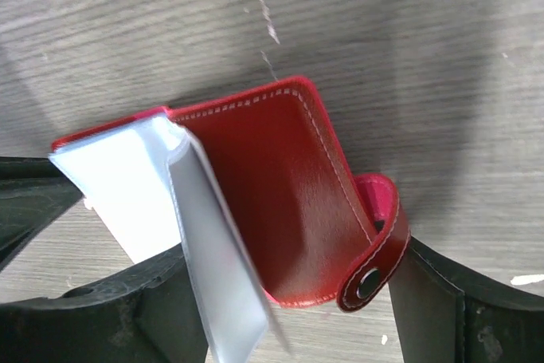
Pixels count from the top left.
### Compute the lateral displacement of the card holder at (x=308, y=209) from the center of the fingertips.
0.2 cm to the right

